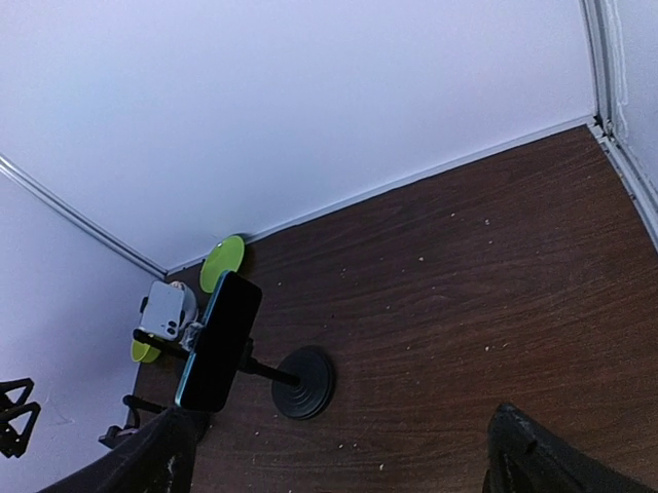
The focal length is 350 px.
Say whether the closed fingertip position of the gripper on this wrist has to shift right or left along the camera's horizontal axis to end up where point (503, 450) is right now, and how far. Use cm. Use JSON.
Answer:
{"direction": "right", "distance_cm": 4.7}

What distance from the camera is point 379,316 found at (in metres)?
0.496

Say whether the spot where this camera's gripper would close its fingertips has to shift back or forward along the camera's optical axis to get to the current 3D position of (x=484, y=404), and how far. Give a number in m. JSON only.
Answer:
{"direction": "forward", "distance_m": 0.256}

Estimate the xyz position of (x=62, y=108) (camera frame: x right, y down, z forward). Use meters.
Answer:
(-0.557, -0.279, 0.525)

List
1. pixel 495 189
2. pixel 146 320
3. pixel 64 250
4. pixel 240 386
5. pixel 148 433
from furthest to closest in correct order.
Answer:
pixel 64 250, pixel 240 386, pixel 146 320, pixel 495 189, pixel 148 433

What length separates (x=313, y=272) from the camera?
2.042ft

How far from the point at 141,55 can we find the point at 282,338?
0.537 m

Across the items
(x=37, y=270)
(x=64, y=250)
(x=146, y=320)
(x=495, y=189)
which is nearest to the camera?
(x=495, y=189)

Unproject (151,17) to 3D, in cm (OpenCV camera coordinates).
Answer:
(-27.6, -34.3, 40.0)

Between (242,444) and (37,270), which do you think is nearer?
(242,444)

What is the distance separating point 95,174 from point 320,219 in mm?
548

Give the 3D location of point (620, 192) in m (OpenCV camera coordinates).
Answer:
(0.396, -0.072, 0.366)

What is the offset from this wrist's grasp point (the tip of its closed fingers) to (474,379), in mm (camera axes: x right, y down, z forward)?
(165, 106, 279)

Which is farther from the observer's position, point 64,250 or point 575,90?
point 64,250

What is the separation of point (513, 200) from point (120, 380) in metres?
1.015

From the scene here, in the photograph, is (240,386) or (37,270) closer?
(240,386)

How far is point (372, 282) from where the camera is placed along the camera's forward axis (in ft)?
1.756

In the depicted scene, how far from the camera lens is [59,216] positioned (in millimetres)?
755

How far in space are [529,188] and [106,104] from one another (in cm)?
74.8

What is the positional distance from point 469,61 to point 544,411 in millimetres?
473

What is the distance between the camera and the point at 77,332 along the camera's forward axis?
0.726 metres

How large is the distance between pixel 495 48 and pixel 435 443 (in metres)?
0.534

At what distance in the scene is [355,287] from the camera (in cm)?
55.2

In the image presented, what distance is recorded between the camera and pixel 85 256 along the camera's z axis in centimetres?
80.7

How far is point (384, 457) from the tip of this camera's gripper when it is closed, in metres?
0.359

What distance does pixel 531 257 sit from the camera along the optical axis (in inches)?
16.09

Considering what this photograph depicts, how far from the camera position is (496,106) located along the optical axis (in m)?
0.492
